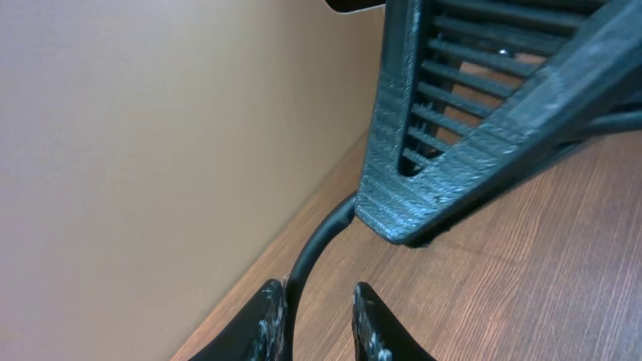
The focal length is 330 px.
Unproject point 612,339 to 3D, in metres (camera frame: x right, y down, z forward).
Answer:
(0.237, 0.129, 0.263)

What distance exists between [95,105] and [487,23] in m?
0.462

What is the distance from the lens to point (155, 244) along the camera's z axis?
460 millimetres

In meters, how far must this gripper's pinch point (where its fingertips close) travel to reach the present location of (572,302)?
0.316

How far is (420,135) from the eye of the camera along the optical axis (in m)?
0.073

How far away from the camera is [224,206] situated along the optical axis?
0.530 m

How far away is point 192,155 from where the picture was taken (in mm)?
488

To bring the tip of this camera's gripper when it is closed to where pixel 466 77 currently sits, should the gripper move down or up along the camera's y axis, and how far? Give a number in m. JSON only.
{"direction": "up", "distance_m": 0.056}

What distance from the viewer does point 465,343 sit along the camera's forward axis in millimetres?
310

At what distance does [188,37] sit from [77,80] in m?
0.157

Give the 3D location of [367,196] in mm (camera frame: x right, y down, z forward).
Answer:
(11, 4, 79)

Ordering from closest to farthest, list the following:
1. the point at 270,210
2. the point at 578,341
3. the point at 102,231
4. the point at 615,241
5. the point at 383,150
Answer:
1. the point at 383,150
2. the point at 578,341
3. the point at 615,241
4. the point at 102,231
5. the point at 270,210

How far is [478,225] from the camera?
411 mm

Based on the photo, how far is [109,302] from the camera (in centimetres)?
42.5

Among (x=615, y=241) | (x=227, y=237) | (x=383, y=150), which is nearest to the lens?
(x=383, y=150)

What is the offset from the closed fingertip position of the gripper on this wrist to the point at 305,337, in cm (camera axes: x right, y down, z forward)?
(-1.9, 15.9, 30.4)

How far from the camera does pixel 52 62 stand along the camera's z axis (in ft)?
1.214

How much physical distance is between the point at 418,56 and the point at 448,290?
0.345 meters

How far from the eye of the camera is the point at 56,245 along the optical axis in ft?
1.258

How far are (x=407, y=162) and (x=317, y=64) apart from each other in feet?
2.013

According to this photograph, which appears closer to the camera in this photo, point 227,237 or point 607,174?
point 607,174

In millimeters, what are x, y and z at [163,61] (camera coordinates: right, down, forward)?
(-221, -167, 450)

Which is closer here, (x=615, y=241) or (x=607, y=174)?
(x=615, y=241)

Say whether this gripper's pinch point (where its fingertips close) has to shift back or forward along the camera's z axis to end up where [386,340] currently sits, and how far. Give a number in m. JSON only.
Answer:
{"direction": "back", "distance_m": 0.035}

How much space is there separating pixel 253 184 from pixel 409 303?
0.322 meters

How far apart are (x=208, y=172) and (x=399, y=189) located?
0.475m

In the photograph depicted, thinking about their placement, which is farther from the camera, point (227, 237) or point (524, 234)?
point (227, 237)
